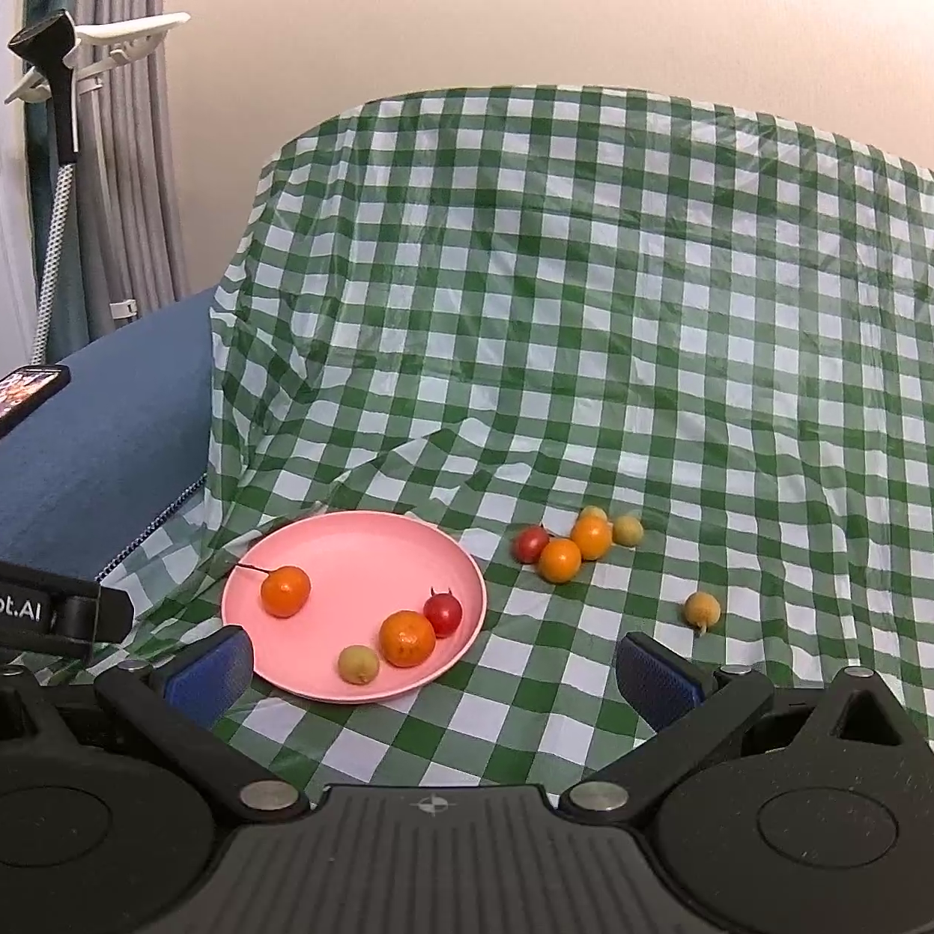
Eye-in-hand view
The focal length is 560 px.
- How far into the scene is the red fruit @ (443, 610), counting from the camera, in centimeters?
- 39.5 centimeters or so.
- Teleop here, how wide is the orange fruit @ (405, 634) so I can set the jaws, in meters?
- Around 0.038 meters, I'd say.
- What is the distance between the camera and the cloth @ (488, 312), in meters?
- 0.656 meters or so.
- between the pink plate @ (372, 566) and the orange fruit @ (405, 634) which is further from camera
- It would be the pink plate.
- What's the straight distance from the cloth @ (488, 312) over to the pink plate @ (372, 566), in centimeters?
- Approximately 36.4 centimeters.
